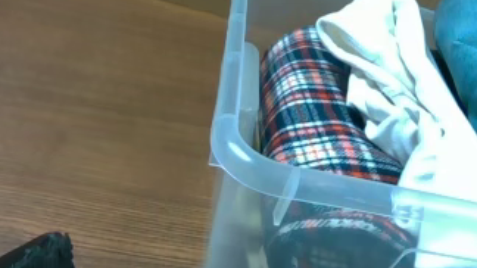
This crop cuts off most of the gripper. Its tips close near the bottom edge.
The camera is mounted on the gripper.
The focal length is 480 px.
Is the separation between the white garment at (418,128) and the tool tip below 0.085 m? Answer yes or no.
no
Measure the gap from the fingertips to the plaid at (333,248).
0.120 m
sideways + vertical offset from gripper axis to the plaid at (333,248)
right: 0.012 m; down: 0.082 m
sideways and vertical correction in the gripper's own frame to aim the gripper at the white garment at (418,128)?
right: 0.065 m; down: 0.073 m
